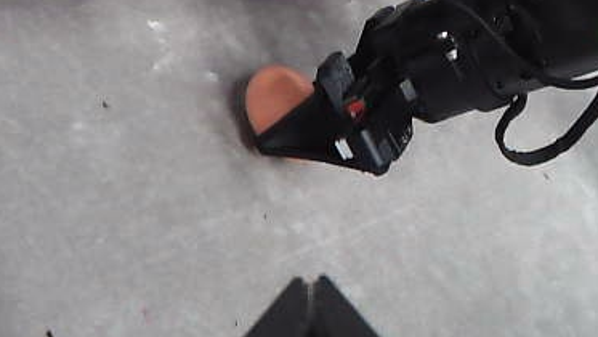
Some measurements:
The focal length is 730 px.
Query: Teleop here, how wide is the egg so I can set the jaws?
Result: ~1.5 in
